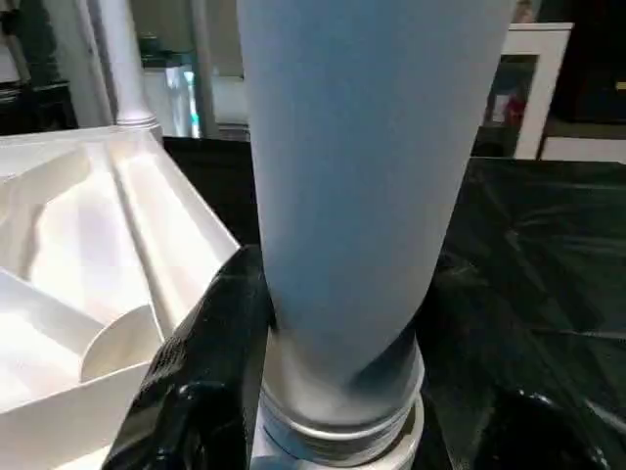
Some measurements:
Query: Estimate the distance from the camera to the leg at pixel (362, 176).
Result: 2.5 in.
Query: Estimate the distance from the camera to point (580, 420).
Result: 2.2 in.
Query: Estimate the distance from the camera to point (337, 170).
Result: 2.5 in.
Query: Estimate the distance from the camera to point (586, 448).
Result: 2.1 in.
